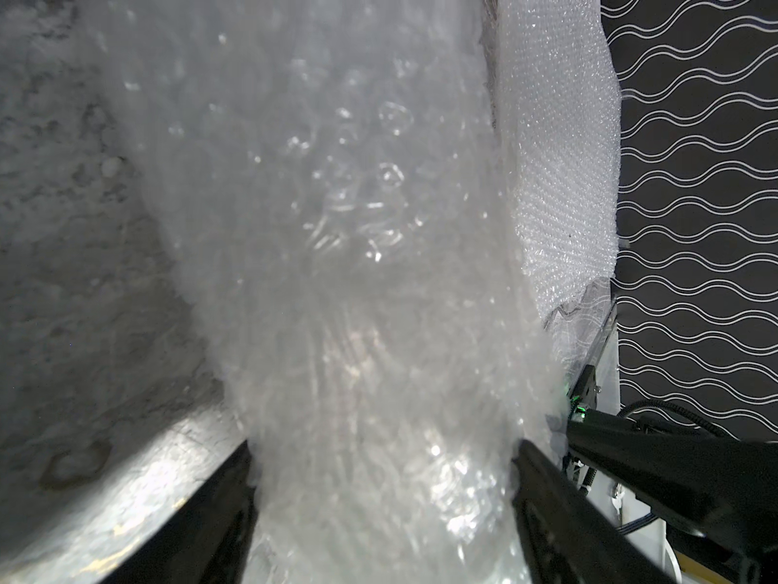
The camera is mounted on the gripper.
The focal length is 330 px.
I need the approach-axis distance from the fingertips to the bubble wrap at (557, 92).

Around 11.2 inches forward.

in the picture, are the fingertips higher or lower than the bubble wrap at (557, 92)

The fingertips are lower in the picture.

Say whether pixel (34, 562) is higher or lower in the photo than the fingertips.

Pixel (34, 562) is lower in the photo.

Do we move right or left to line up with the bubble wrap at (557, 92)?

The answer is right.

